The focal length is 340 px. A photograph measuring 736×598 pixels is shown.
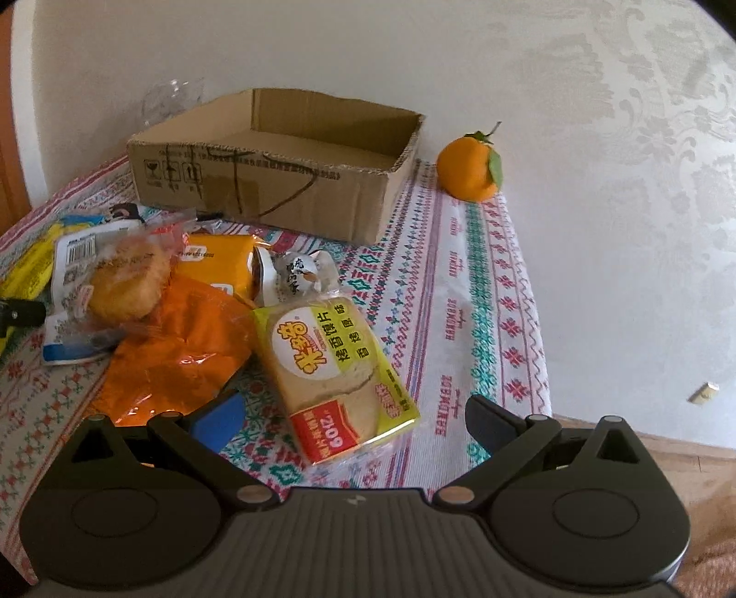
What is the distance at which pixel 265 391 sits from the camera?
17.2 centimetres

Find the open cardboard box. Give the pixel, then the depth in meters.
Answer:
(276, 184), 0.239 meters

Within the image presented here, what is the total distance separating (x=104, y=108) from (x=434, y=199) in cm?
68.7

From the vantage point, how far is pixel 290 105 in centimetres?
41.3

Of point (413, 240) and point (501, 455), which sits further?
point (413, 240)

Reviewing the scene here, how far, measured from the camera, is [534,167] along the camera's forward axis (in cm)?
41.4

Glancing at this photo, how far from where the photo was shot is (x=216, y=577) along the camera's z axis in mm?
34

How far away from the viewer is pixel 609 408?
0.695 m

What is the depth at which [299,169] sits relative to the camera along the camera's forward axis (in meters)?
0.227

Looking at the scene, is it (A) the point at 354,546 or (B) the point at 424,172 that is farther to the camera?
(B) the point at 424,172

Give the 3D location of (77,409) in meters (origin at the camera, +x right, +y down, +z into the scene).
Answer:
(-0.153, 0.052, 0.138)

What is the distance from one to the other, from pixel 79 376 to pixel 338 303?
0.162m

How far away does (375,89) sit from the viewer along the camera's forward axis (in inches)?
15.67

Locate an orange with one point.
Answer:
[469, 168]

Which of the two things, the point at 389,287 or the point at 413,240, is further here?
the point at 413,240

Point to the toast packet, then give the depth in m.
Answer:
(336, 364), 0.159 m

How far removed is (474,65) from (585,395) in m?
0.744

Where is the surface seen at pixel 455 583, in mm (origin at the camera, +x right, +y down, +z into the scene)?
(14, 37, 35)

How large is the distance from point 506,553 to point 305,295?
7.04 inches

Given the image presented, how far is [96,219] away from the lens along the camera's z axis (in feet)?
0.734
